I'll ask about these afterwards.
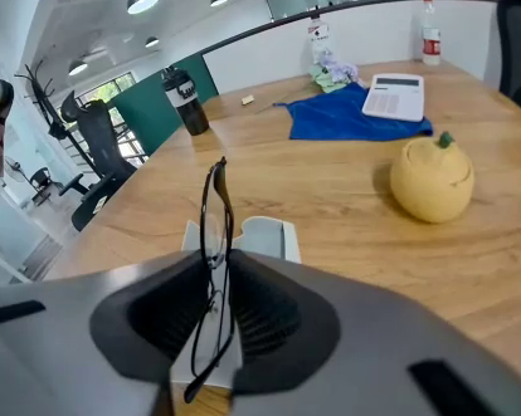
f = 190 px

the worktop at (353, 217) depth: 8.9 in.
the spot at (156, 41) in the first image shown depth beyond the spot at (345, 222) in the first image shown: 132.4 in.
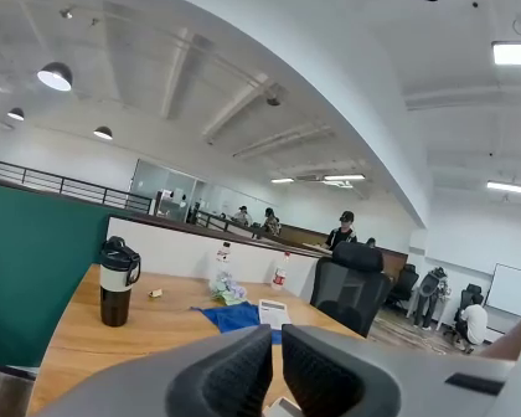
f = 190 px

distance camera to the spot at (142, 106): 169.6 in.
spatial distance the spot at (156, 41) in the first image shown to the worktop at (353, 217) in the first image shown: 262.3 in.
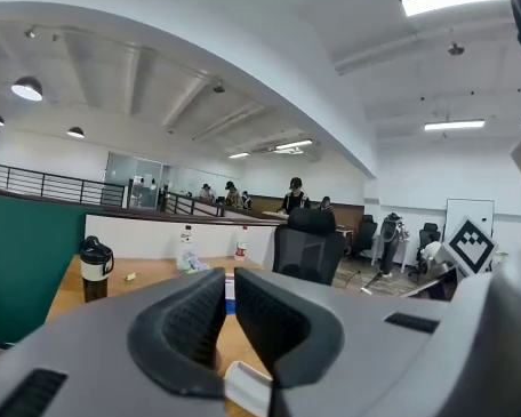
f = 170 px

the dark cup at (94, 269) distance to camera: 12.4 in.
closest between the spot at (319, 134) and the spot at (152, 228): The spot at (152, 228).
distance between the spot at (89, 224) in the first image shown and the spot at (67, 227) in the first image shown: 104.1 in.
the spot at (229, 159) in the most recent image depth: 208.9 in.
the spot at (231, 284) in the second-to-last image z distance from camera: 27.0 in.
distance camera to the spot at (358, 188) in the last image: 175.3 in.
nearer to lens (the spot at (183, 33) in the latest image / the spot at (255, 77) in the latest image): The spot at (183, 33) in the latest image.
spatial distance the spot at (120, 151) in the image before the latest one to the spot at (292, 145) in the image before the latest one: 182.2 in.
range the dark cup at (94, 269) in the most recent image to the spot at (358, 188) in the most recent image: 203.7 in.
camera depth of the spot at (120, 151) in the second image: 176.6 in.
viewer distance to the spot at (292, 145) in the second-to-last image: 181.4 in.
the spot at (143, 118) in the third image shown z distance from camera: 158.9 in.
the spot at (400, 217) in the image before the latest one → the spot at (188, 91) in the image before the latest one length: 228.1 in.
